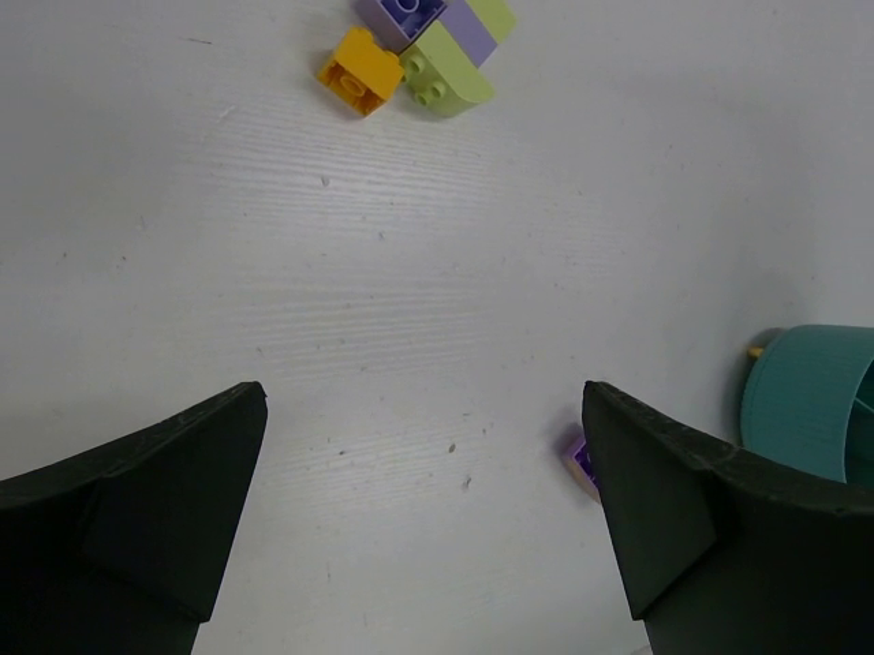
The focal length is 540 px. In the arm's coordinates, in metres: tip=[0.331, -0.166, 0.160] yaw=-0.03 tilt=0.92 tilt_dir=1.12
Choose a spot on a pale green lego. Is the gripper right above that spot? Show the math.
Pale green lego: pixel (447, 85)
Spot straight below the gripper: (299, 347)
Offset right in the picture ≈ 0.071 m
Offset up in the picture ≈ 0.134 m
Picture right, in the arm's axes = (cos(yaw), sin(yaw)) = (cos(-0.03), sin(-0.03)) = (1.000, -0.030)
Picture up, in the arm's axes = (-sin(yaw), cos(yaw)) = (0.030, 1.000)
Move = offset right × picture right + offset up × picture up = 0.071 × (1.000, -0.030) + 0.134 × (0.030, 1.000) = (0.075, 0.132) m
New position = tip + move = (0.331, -0.166) + (0.075, 0.132) = (0.406, -0.034) m
Distance to move = √(0.075² + 0.132²) = 0.152 m
Lined up (within 0.02 m)? 0.152 ≥ 0.02, so no
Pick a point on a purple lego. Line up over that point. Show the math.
Purple lego: pixel (396, 21)
Spot straight below the gripper: (299, 347)
Offset right in the picture ≈ 0.048 m
Offset up in the picture ≈ 0.167 m
Picture right, in the arm's axes = (cos(yaw), sin(yaw)) = (cos(-0.03), sin(-0.03)) = (1.000, -0.030)
Picture up, in the arm's axes = (-sin(yaw), cos(yaw)) = (0.030, 1.000)
Move = offset right × picture right + offset up × picture up = 0.048 × (1.000, -0.030) + 0.167 × (0.030, 1.000) = (0.053, 0.166) m
New position = tip + move = (0.331, -0.166) + (0.053, 0.166) = (0.384, 0.000) m
Distance to move = √(0.053² + 0.166²) = 0.174 m
Lined up before the move (within 0.02 m)? 0.174 ≥ 0.02, so no
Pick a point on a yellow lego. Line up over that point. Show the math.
Yellow lego: pixel (362, 71)
Spot straight below the gripper: (299, 347)
Offset right in the picture ≈ 0.025 m
Offset up in the picture ≈ 0.133 m
Picture right, in the arm's axes = (cos(yaw), sin(yaw)) = (cos(-0.03), sin(-0.03)) = (1.000, -0.030)
Picture up, in the arm's axes = (-sin(yaw), cos(yaw)) = (0.030, 1.000)
Move = offset right × picture right + offset up × picture up = 0.025 × (1.000, -0.030) + 0.133 × (0.030, 1.000) = (0.029, 0.132) m
New position = tip + move = (0.331, -0.166) + (0.029, 0.132) = (0.360, -0.034) m
Distance to move = √(0.029² + 0.132²) = 0.135 m
Lined up before the move (within 0.02 m)? 0.135 ≥ 0.02, so no
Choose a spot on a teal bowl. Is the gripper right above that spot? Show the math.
Teal bowl: pixel (809, 395)
Spot straight below the gripper: (299, 347)
Offset right in the picture ≈ 0.361 m
Offset up in the picture ≈ -0.051 m
Picture right, in the arm's axes = (cos(yaw), sin(yaw)) = (cos(-0.03), sin(-0.03)) = (1.000, -0.030)
Picture up, in the arm's axes = (-sin(yaw), cos(yaw)) = (0.030, 1.000)
Move = offset right × picture right + offset up × picture up = 0.361 × (1.000, -0.030) + (-0.051) × (0.030, 1.000) = (0.359, -0.062) m
New position = tip + move = (0.331, -0.166) + (0.359, -0.062) = (0.690, -0.228) m
Distance to move = √(0.359² + (-0.062)²) = 0.364 m
Lined up (within 0.02 m)? 0.364 ≥ 0.02, so no
